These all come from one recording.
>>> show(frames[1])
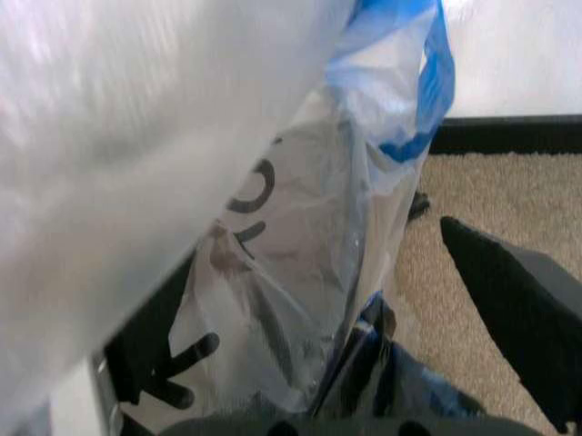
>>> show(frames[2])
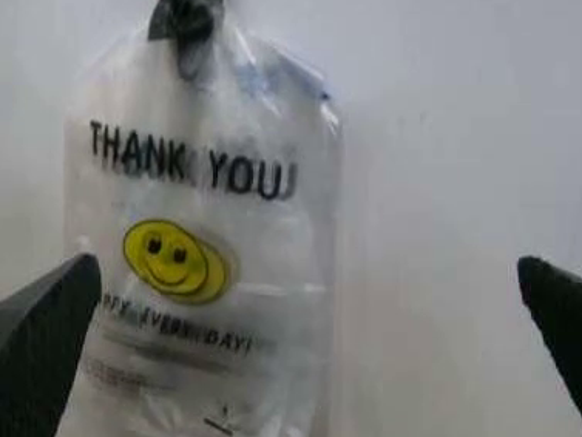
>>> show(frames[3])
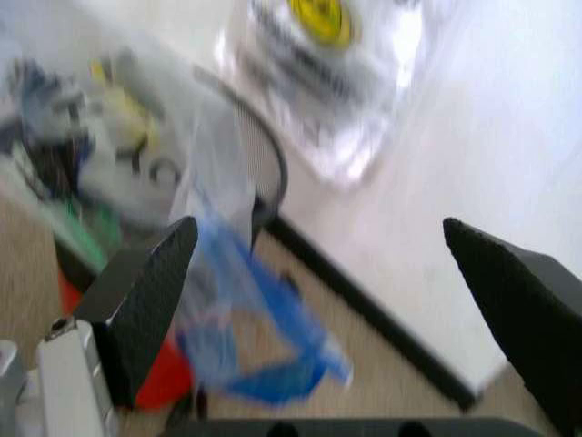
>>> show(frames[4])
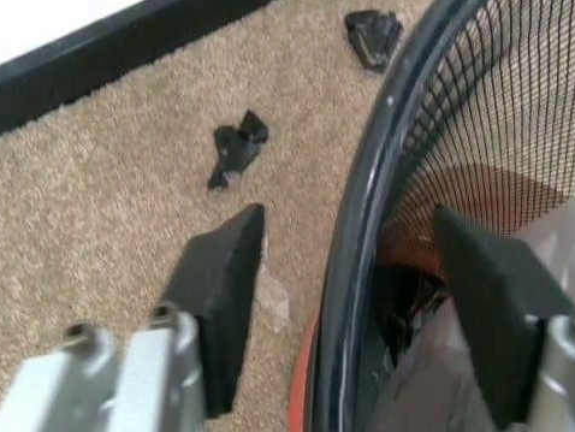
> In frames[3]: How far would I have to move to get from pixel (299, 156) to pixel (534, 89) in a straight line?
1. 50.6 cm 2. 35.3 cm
2
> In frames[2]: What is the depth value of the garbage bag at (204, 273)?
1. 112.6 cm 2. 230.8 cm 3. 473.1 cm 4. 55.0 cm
4
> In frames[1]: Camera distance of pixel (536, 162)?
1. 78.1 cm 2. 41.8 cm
2
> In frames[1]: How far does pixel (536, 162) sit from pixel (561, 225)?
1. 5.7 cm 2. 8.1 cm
2
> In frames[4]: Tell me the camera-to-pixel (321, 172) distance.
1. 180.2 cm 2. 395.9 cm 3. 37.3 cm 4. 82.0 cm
3
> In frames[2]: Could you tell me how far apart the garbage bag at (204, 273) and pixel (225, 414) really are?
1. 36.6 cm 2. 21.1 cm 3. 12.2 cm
3
